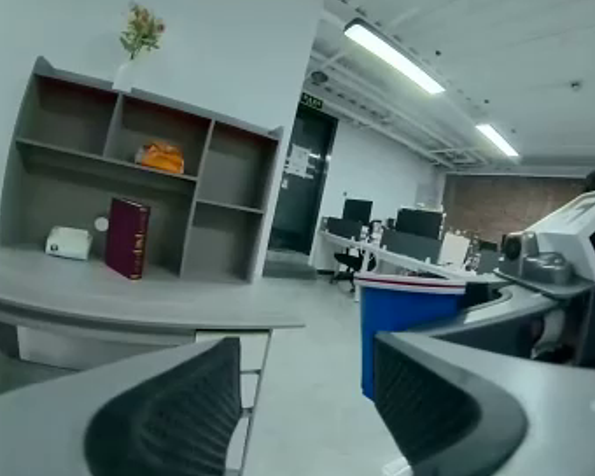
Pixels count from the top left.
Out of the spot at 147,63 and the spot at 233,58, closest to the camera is the spot at 147,63.
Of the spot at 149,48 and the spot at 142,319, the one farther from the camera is the spot at 149,48.
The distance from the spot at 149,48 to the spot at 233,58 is 33.3 cm.
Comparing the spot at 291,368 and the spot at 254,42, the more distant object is the spot at 291,368.
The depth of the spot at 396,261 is 279.3 cm.
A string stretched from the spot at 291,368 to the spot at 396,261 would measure 167.7 cm.
